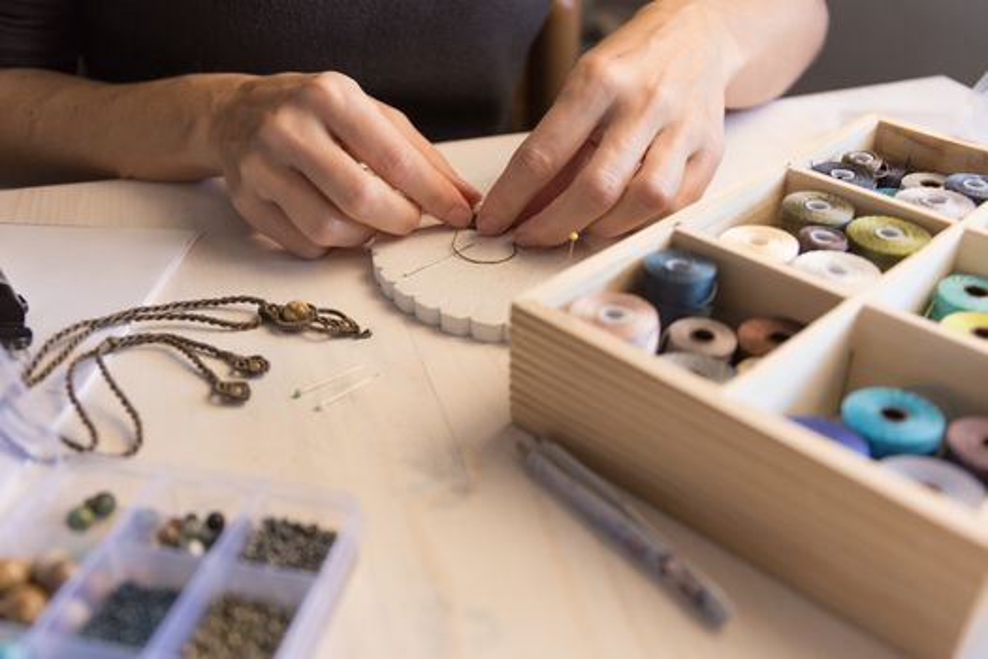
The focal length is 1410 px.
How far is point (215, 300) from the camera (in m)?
0.87
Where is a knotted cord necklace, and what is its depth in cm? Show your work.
Pixel: (181, 345)
Endpoints: (23, 379), (350, 319)
Apparent size = sqrt((350 - 23)^2 + (379 - 319)^2) = 332 px
Actual size ≈ 19.6 cm
Depth = focal length * actual size / apparent size = 1410 * 19.6 / 332 = 83.2 cm
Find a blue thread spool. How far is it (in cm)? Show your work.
Pixel: (894, 420)
Endpoints: (842, 405), (941, 435)
Apparent size = sqrt((941 - 842)^2 + (435 - 405)^2) = 103 px
Actual size ≈ 5.1 cm
Depth = focal length * actual size / apparent size = 1410 * 5.1 / 103 = 69.8 cm
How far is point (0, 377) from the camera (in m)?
0.75
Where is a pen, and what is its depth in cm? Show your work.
Pixel: (621, 526)
Endpoints: (522, 441), (727, 618)
Apparent size = sqrt((727 - 522)^2 + (618 - 441)^2) = 271 px
Actual size ≈ 13.4 cm
Depth = focal length * actual size / apparent size = 1410 * 13.4 / 271 = 69.7 cm
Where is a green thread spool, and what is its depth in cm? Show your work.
Pixel: (885, 240)
Endpoints: (847, 236), (928, 241)
Apparent size = sqrt((928 - 847)^2 + (241 - 236)^2) = 81 px
Actual size ≈ 4.7 cm
Depth = focal length * actual size / apparent size = 1410 * 4.7 / 81 = 81.8 cm
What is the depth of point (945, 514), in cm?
61.1
